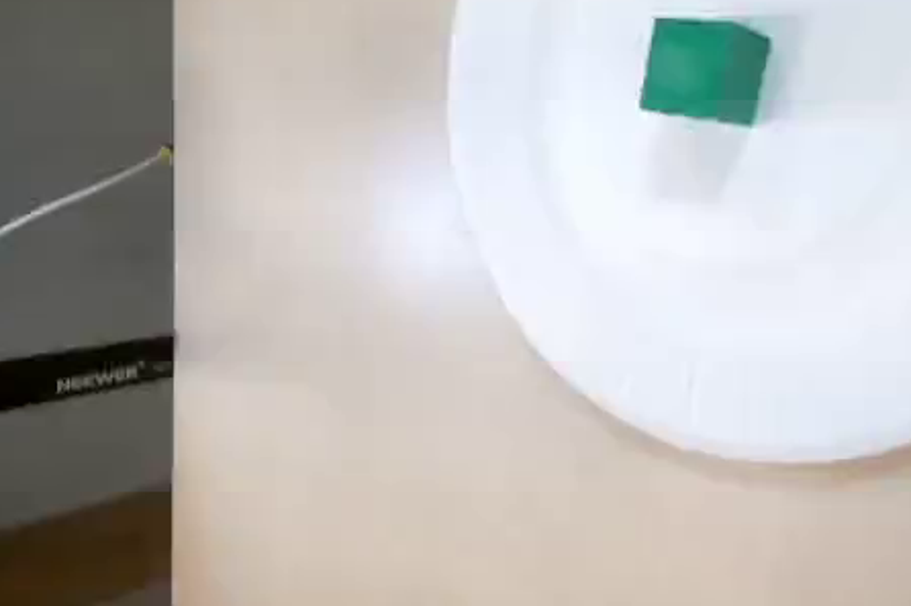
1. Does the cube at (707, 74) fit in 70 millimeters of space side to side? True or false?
True.
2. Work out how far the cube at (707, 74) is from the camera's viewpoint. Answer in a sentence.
Its depth is about 170 millimeters.
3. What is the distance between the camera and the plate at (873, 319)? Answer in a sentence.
I'd estimate 165 millimeters.
